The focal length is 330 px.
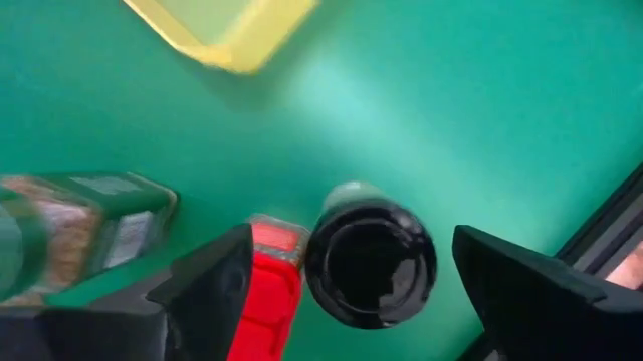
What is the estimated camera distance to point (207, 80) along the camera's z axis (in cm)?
21.3

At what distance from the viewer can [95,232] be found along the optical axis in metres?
0.146

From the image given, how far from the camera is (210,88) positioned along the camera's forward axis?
0.213 meters

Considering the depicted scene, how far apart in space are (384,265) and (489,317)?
1.53 inches

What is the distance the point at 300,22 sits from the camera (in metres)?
0.208

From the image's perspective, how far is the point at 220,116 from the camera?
0.213 meters

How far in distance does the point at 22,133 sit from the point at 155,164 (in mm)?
94

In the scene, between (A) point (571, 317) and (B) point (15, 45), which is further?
(B) point (15, 45)

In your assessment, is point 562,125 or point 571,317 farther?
point 562,125

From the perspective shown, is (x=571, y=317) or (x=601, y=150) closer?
(x=571, y=317)

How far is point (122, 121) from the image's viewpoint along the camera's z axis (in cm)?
21.6

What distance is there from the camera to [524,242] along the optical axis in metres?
0.209

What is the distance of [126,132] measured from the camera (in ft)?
0.710

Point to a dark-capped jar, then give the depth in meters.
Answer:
[371,266], 0.120 meters

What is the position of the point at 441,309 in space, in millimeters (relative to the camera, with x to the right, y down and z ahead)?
(76, 83, 213)

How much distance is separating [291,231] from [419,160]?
0.301 feet

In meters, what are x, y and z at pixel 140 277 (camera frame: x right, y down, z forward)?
(-0.126, 0.064, 0.221)

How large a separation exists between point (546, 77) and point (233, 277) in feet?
0.716
